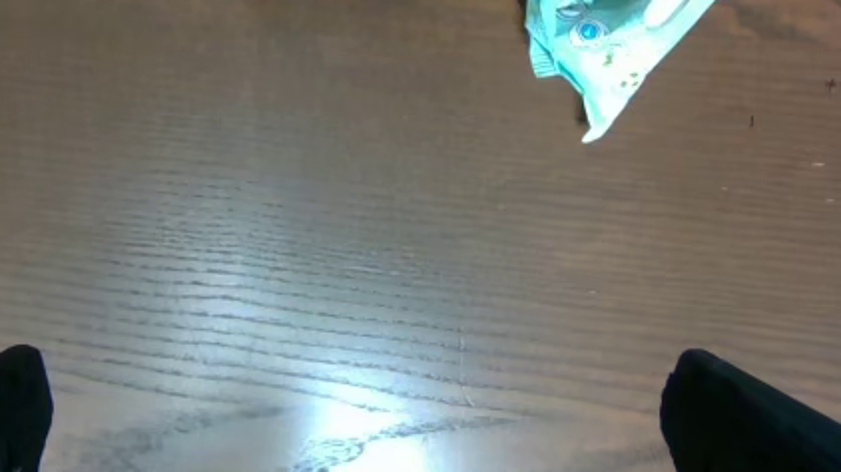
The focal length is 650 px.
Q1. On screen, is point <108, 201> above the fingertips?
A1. yes

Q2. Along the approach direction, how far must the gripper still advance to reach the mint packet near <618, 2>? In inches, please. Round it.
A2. 7 in

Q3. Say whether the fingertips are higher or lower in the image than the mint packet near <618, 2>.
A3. lower

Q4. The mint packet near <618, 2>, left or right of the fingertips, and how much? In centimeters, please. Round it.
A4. 10 cm to the right

